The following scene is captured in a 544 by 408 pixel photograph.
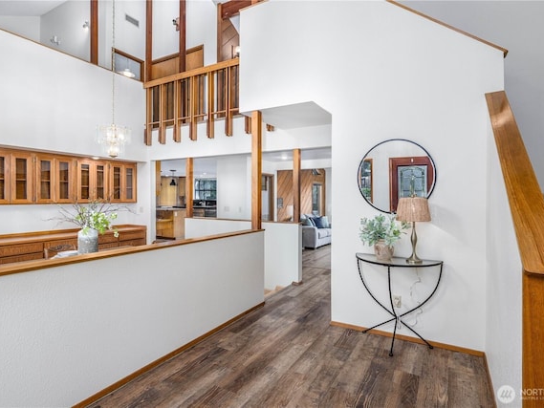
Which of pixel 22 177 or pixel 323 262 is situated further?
pixel 323 262

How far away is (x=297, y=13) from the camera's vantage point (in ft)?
10.6

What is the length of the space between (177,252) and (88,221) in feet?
2.98

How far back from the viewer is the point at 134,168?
242 inches

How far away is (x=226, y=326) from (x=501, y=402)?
2338 millimetres

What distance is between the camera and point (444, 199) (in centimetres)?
262

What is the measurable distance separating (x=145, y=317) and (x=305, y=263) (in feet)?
13.8

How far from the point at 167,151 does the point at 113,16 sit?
2.89 metres

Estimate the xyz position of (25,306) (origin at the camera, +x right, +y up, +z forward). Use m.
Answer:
(-1.36, -0.57, 1.67)

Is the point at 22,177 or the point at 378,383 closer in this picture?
the point at 378,383

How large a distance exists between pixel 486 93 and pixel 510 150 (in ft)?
3.77

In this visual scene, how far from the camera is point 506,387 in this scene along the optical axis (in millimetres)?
1532

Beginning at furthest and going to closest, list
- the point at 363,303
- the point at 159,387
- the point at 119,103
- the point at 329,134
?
the point at 119,103 → the point at 329,134 → the point at 363,303 → the point at 159,387

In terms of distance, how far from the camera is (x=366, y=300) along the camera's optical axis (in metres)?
2.97

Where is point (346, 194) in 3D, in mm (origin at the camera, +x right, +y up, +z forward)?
(780, 99, 3058)

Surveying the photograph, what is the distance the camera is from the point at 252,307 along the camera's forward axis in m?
3.58

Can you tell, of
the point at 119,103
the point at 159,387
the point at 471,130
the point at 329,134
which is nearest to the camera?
the point at 159,387

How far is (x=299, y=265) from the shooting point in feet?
15.5

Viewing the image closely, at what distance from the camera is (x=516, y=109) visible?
121 inches

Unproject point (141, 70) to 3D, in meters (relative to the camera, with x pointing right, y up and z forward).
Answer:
(-2.88, 2.97, 6.62)

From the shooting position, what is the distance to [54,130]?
15.4ft

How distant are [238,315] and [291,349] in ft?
2.87

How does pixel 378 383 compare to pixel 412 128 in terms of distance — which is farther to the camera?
pixel 412 128
